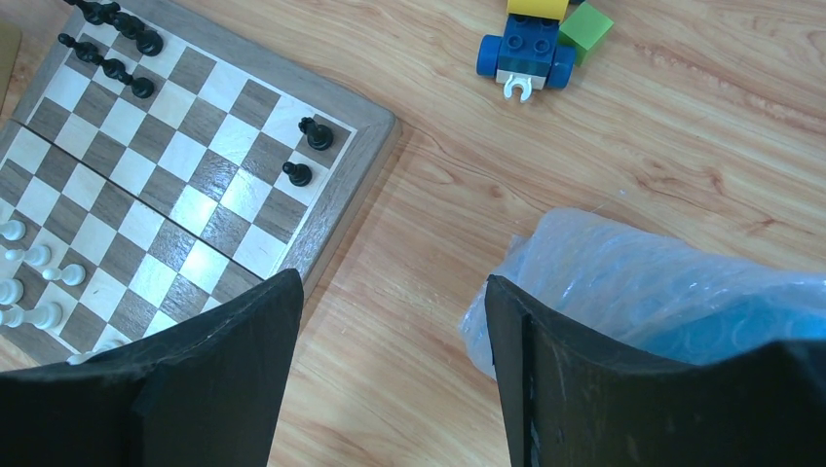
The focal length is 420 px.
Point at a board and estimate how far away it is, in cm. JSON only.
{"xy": [193, 145], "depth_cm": 30.6}
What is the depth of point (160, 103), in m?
0.315
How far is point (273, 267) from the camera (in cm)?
28.5
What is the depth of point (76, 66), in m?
0.331
